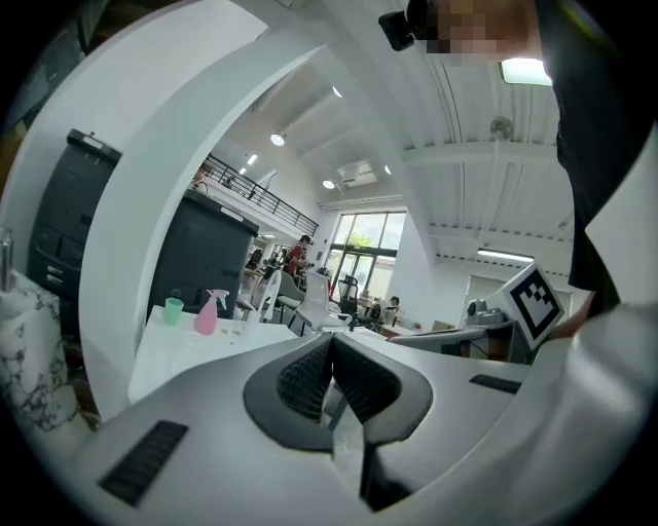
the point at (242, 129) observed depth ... 4.18 m
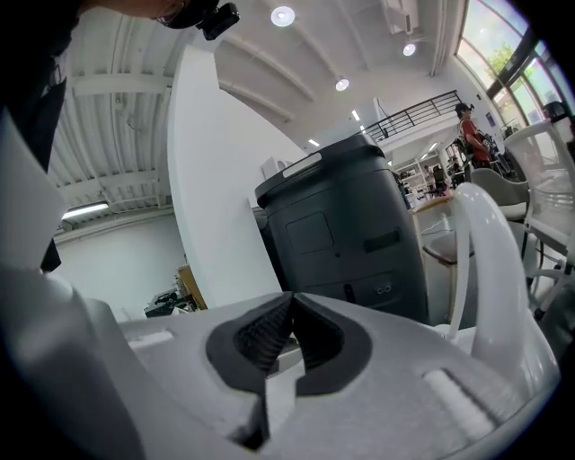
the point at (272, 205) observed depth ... 0.53 m
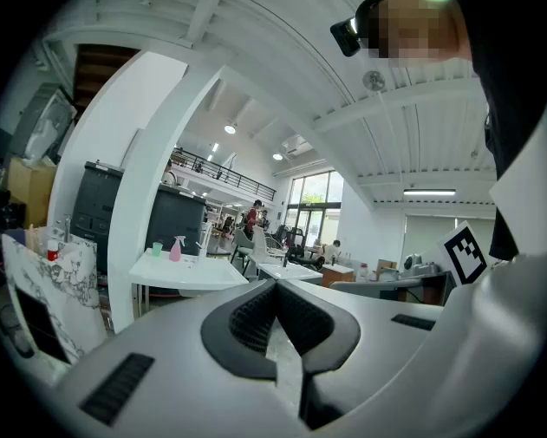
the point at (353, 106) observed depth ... 1.16 m
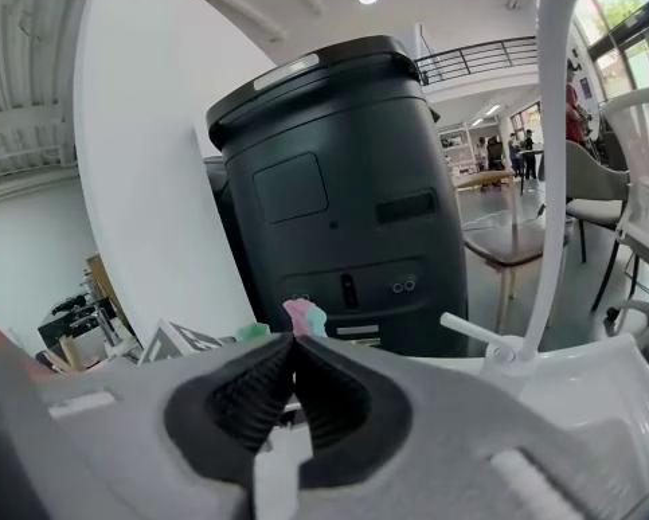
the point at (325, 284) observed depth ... 0.47 m
